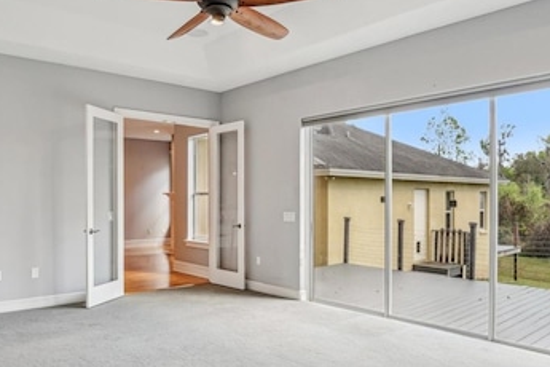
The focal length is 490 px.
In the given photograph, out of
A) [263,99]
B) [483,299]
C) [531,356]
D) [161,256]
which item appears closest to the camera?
[531,356]

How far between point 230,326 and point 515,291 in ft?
8.86

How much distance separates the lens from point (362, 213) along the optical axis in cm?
588

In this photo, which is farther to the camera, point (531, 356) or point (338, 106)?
point (338, 106)

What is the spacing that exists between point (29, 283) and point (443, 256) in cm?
460

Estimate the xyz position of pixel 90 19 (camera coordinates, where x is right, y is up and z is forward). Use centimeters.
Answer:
(-200, 175, 535)

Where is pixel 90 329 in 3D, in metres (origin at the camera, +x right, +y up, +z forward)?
(-1.76, -1.39, 4.53)

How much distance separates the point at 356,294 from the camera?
5.85 metres

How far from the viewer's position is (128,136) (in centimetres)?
1124

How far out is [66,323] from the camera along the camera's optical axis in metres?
4.74

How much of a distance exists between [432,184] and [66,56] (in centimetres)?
422

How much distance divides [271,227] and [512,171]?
3.04m

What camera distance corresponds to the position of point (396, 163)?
5195mm

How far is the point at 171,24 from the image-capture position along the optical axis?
5560 millimetres

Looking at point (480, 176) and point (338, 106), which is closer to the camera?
point (480, 176)

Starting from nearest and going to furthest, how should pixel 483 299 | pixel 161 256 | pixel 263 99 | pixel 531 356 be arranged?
pixel 531 356 → pixel 483 299 → pixel 263 99 → pixel 161 256

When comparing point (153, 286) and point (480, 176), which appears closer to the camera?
point (480, 176)

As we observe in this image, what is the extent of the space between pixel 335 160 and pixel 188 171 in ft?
9.67

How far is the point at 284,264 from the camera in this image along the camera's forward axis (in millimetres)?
6143

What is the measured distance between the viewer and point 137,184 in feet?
38.0

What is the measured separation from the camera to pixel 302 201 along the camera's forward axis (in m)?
5.97

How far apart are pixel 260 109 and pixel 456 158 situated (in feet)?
9.08

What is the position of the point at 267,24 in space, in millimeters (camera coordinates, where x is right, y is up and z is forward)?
(-62, 1197, 3787)
